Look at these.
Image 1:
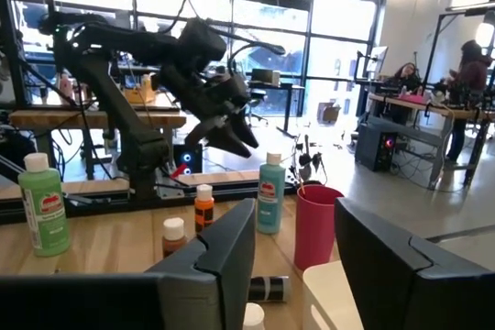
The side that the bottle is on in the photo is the left.
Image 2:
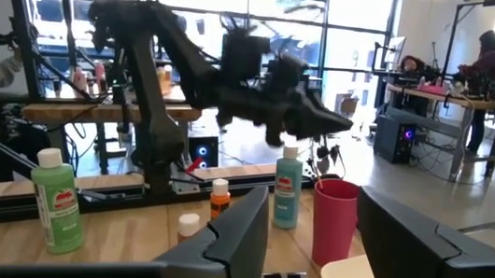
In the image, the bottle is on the left.
